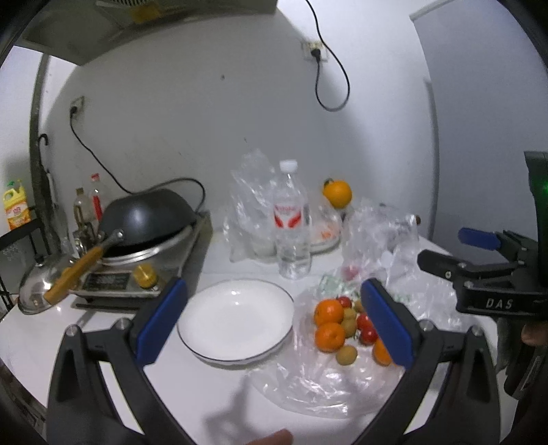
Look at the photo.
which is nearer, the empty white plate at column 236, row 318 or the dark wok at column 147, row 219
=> the empty white plate
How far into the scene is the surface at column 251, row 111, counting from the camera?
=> 61.8 cm
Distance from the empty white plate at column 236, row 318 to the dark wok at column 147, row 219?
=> 29.9 cm
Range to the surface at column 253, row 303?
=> 33.0 cm
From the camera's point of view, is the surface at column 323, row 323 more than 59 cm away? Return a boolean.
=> false
